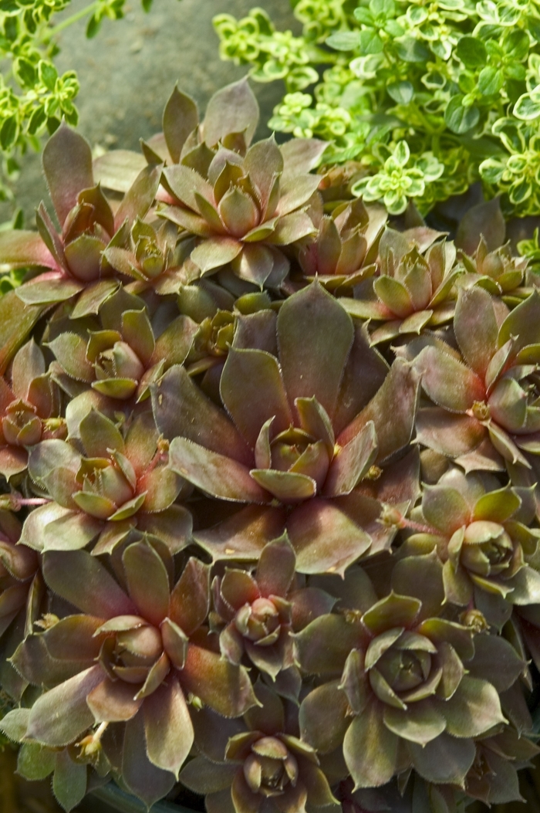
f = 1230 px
The camera depth at the succulent rosette seen at (291, 435) is 43.1 cm.
The depth of pixel (456, 357) is 45.6 cm.
The camera sees the thick fleshy leaf seen at (313, 344) at a depth of 43.9 cm.
The purple-tinged leaf seen at (167, 726) lies at roughly 41.1 cm from the camera.
From where the picture was taken, pixel (121, 392) is about 45.1 cm away.
Taking depth into account, the thick fleshy leaf seen at (313, 344) and the purple-tinged leaf seen at (167, 726) are 14.1 cm apart.
The depth of pixel (89, 509) is 42.7 cm.
The distance separating pixel (121, 392) and the succulent rosette seen at (291, 435) is roughly 6.6 cm.
